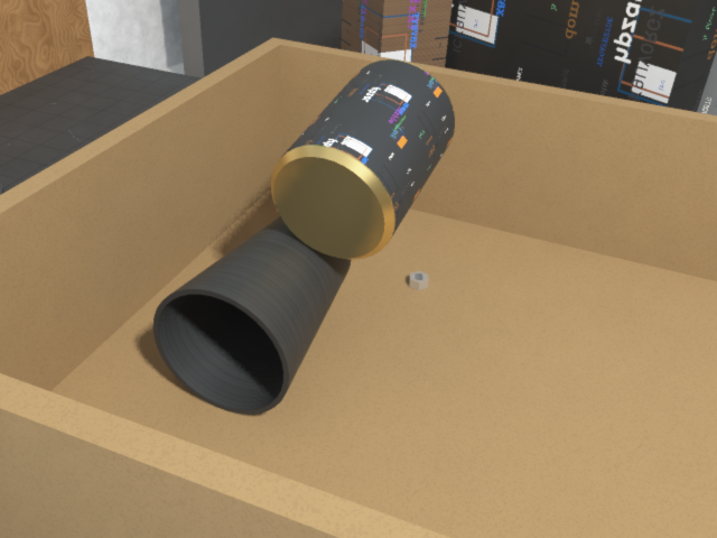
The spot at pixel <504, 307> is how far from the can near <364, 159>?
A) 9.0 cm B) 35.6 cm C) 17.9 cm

C)

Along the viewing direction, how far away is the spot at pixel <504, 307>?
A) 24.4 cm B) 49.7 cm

B)

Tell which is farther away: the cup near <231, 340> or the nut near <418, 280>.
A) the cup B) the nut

B)

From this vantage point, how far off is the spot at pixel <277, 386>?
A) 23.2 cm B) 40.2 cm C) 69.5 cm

B)

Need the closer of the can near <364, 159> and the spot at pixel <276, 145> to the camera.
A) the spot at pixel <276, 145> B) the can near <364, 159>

B)

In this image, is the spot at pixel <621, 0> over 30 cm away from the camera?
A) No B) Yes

B)

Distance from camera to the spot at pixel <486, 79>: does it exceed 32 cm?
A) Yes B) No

A)

